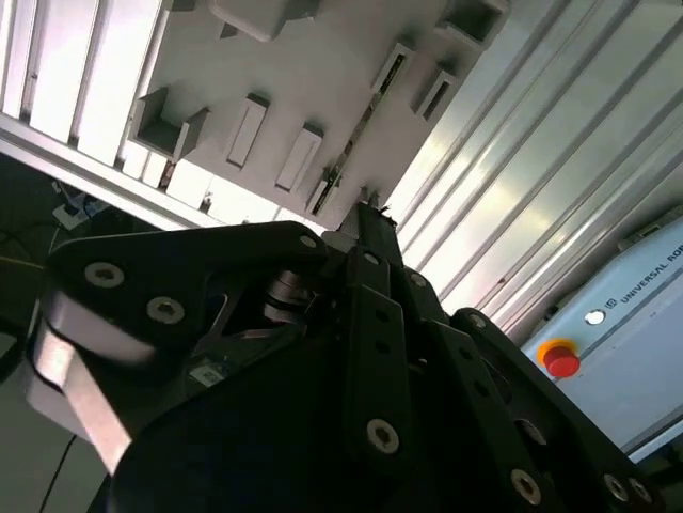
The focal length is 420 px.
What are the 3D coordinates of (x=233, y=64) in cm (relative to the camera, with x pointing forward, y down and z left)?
(30.5, -13.7, 7.8)

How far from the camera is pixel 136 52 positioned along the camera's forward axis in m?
0.311

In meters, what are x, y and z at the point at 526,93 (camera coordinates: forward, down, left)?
(0.314, -0.120, -0.140)

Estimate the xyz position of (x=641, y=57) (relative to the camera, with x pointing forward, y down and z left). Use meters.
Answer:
(0.298, -0.140, -0.215)

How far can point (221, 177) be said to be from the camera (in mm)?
351

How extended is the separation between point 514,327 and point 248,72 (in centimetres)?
34.5

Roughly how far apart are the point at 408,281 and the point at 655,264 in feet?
1.056

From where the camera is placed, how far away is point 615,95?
0.312 m

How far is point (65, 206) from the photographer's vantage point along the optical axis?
128.3 centimetres

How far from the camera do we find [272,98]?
1.037ft

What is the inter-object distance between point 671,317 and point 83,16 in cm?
53.7

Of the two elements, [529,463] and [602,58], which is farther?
[602,58]

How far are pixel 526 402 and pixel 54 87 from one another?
1.269 ft

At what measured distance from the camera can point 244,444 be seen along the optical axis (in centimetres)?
6.1

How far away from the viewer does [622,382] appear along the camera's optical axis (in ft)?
1.377

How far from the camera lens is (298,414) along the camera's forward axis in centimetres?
6.9

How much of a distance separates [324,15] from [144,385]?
286mm

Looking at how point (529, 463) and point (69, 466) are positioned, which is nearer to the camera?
point (529, 463)

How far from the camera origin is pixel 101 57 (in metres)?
0.314

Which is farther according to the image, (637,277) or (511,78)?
(637,277)

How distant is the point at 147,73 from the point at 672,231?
0.424m

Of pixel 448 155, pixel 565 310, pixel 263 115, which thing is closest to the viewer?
pixel 263 115

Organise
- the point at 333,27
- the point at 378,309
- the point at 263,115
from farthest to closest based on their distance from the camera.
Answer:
the point at 263,115
the point at 333,27
the point at 378,309
